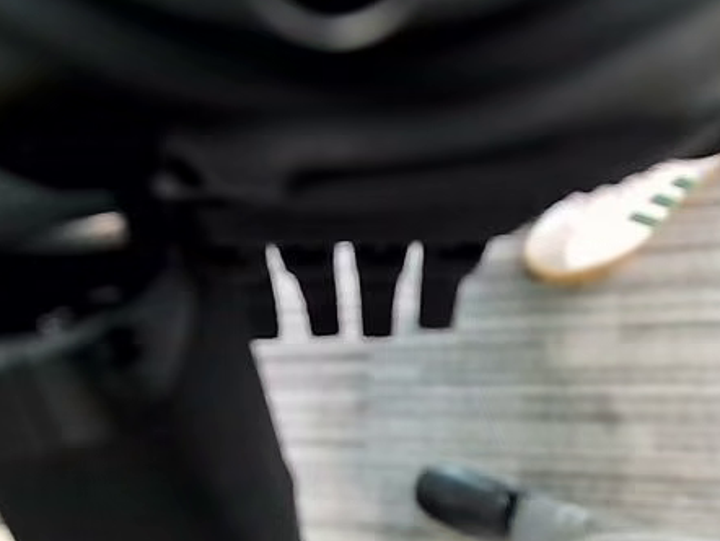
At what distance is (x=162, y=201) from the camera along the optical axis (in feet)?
0.212

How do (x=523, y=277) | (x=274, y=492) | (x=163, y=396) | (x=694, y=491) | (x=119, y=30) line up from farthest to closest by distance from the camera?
1. (x=523, y=277)
2. (x=694, y=491)
3. (x=274, y=492)
4. (x=163, y=396)
5. (x=119, y=30)

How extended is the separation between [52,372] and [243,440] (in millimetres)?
33

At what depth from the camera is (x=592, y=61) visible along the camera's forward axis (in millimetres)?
54

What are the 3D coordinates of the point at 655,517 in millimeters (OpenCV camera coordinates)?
(301, 251, 467)

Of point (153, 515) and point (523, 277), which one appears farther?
point (523, 277)

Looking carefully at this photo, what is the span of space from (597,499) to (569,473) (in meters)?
0.036

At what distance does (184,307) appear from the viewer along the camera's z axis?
0.240 ft

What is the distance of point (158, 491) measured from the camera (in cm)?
7.3

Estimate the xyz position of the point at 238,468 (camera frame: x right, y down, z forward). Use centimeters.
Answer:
(-2.2, 3.5, 8.3)

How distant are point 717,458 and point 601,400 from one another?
120 mm

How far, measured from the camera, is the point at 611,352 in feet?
1.768

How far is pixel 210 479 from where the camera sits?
7.8 cm

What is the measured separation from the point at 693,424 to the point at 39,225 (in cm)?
59.7

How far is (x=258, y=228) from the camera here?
2.73 inches

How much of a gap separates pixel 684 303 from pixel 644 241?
0.276 ft

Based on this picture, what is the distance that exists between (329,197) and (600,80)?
33 mm

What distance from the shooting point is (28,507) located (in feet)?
0.228

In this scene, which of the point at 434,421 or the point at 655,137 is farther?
the point at 434,421

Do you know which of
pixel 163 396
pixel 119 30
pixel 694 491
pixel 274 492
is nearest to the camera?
pixel 119 30

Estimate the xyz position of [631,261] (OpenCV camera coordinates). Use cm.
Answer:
(31.4, -0.9, 57.0)

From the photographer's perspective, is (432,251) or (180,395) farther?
(432,251)

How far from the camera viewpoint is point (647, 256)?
0.567 metres
